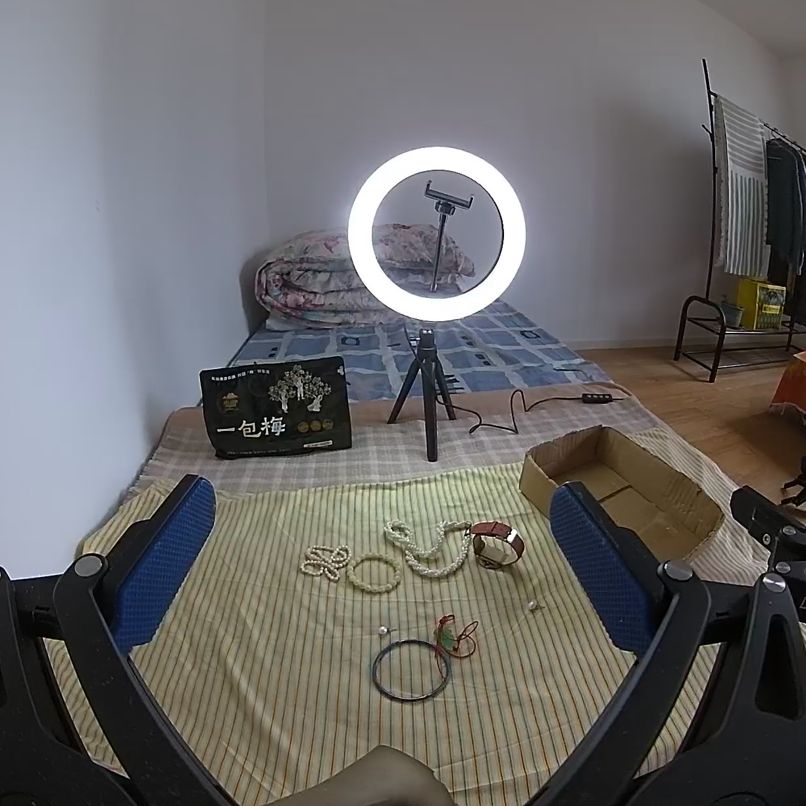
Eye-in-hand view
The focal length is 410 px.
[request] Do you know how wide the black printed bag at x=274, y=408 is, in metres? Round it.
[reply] 0.15 metres
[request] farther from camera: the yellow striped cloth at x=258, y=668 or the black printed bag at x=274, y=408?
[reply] The black printed bag
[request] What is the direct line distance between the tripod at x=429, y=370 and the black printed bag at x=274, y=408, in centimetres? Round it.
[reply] 25 centimetres
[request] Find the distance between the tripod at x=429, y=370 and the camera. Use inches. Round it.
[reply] 25 inches
